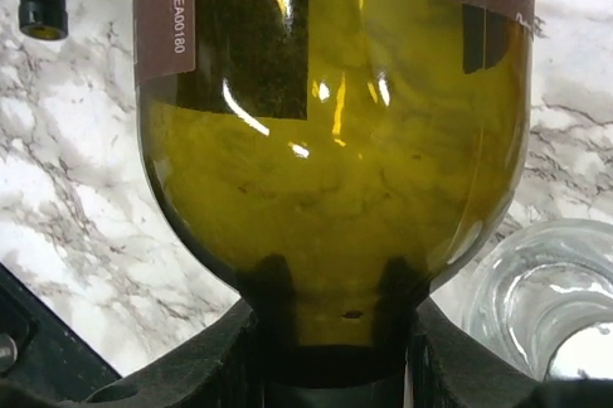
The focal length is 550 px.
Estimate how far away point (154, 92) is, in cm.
9.5
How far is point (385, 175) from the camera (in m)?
0.086
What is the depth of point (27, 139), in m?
0.460
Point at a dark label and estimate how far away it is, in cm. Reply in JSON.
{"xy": [165, 44], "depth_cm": 9.1}
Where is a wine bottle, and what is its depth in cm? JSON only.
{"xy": [331, 71], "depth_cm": 8.2}
